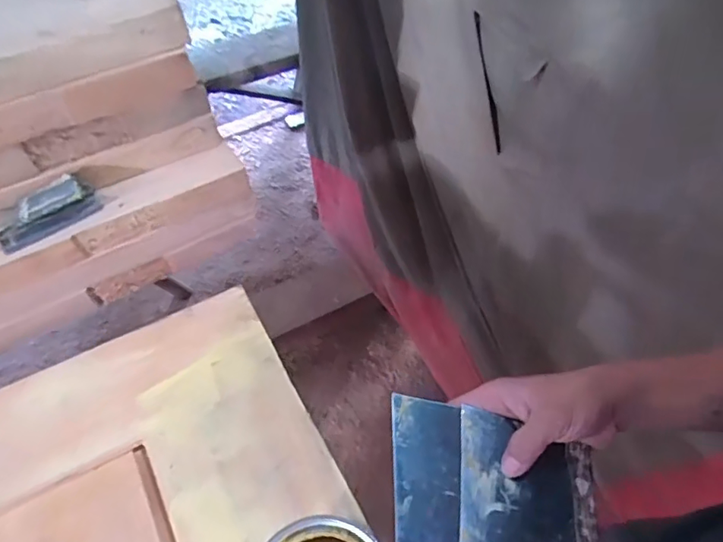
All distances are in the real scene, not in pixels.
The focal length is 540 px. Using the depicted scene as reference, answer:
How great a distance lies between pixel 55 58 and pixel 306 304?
46.05 inches

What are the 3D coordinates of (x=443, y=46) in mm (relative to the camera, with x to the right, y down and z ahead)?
(135, -369, 876)

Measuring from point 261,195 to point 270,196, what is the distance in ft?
0.108

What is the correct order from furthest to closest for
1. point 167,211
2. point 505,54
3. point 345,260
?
point 345,260 → point 505,54 → point 167,211

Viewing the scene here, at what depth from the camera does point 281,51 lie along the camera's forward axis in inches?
67.63

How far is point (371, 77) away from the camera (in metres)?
1.071

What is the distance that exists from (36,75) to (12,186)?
124 mm

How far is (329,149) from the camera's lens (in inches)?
60.62

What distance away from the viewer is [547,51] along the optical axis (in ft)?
2.573

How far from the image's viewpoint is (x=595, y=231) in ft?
2.790

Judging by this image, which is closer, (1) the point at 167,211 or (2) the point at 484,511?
(2) the point at 484,511

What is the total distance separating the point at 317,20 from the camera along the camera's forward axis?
1.163 meters

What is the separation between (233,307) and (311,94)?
0.925 meters

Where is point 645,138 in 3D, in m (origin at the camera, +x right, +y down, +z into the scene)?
(0.403, -0.188, 0.743)

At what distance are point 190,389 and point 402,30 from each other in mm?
724

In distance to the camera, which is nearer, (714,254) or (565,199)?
(714,254)

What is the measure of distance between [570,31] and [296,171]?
55.12 inches

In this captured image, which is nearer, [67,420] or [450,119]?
[67,420]

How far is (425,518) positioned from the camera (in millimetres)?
366

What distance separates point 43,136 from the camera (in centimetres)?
58.5

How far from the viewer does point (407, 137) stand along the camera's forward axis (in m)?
1.157

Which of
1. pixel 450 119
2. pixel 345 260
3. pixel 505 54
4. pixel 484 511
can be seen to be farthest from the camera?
pixel 345 260

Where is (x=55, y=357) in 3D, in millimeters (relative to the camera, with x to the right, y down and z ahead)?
(-917, 259, 1643)
